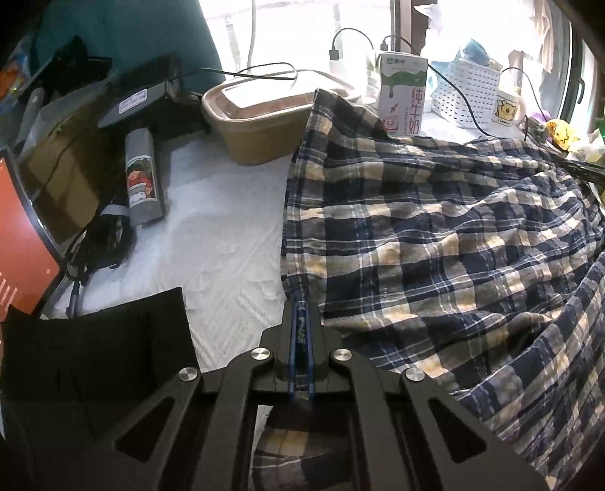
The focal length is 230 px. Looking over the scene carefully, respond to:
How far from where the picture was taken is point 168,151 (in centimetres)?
27.1

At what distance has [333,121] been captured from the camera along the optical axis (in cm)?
17.7

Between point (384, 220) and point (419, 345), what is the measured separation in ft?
0.289

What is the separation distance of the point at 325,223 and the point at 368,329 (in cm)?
7.7

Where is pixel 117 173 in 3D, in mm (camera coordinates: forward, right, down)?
(171, -184, -77)

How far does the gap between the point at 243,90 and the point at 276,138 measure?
0.074 meters

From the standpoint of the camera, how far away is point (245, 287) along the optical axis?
14.1cm

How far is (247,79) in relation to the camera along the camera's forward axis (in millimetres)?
216

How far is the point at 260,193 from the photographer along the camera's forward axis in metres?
0.193

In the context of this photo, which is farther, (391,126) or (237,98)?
(391,126)

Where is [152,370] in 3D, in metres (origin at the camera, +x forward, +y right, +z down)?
(0.102, -0.086, 0.071)

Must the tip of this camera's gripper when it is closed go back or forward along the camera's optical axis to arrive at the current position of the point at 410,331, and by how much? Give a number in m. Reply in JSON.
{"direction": "back", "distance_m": 0.023}

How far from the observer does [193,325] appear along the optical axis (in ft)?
0.420

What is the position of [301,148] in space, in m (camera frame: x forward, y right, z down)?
(0.169, 0.002, -0.079)

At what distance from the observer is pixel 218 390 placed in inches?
2.45

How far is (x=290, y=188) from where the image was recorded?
0.176 metres

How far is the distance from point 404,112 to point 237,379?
0.959 feet

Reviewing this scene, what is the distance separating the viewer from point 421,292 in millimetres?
123

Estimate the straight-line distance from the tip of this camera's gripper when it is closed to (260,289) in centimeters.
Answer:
2.8

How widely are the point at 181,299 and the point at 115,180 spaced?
15.6 cm

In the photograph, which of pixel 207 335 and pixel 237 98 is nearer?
pixel 207 335

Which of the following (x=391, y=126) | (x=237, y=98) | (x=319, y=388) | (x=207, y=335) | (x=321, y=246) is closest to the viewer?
(x=319, y=388)

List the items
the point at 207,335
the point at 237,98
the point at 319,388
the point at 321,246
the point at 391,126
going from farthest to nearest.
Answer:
the point at 391,126, the point at 237,98, the point at 321,246, the point at 207,335, the point at 319,388

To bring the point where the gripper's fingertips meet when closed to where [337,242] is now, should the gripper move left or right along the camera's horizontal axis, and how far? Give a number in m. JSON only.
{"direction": "right", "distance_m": 0.025}

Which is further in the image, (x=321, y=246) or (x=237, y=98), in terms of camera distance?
(x=237, y=98)

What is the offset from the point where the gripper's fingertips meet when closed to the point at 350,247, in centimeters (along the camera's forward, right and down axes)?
(1.5, 3.3, -3.6)

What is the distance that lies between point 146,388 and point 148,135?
8.09 inches
